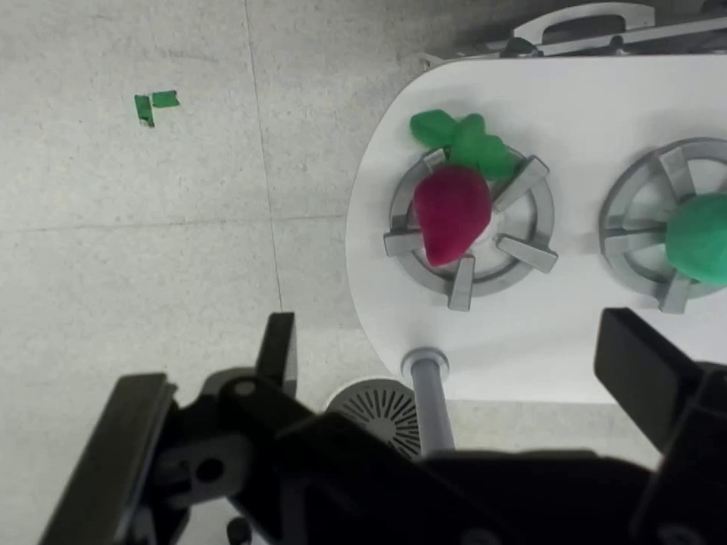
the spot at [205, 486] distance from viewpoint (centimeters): 11.4
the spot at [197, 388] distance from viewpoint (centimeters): 106.1
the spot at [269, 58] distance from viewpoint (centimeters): 84.0
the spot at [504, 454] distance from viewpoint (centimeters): 10.0
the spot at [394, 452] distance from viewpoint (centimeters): 9.0
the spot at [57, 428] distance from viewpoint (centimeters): 111.8
